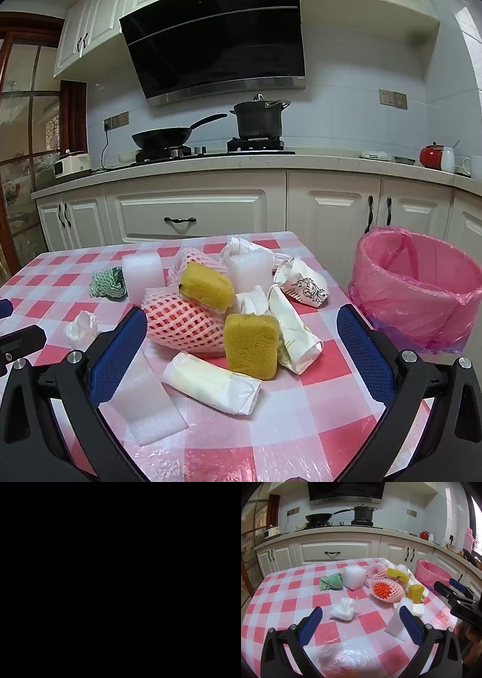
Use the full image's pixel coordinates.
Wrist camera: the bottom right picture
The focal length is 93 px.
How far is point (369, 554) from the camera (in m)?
0.727
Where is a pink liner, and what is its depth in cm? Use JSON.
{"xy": [430, 572], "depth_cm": 33.0}
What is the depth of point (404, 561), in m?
0.773
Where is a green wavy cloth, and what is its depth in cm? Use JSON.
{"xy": [330, 581], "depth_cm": 28.9}
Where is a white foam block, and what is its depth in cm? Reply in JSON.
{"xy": [354, 577], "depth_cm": 27.8}
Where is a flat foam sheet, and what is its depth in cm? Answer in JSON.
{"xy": [397, 625], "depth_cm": 16.1}
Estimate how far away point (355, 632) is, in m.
0.186
